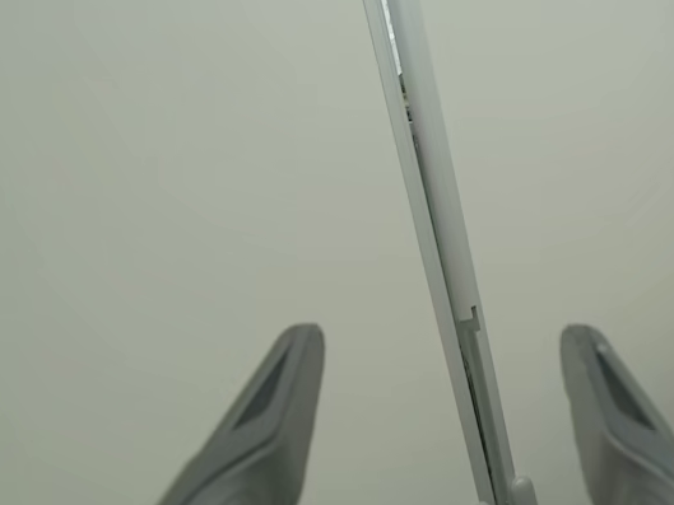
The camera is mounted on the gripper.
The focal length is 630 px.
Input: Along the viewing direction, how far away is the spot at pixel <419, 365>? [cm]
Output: Approximately 76.9 cm.
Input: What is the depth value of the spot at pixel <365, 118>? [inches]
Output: Approximately 29.4 in.
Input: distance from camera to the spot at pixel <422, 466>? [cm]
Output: Approximately 76.5 cm.
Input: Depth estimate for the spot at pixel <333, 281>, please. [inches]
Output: Approximately 28.4 in.
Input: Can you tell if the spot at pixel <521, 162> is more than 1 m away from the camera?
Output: No.
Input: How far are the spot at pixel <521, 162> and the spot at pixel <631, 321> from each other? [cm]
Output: Approximately 34.4 cm.
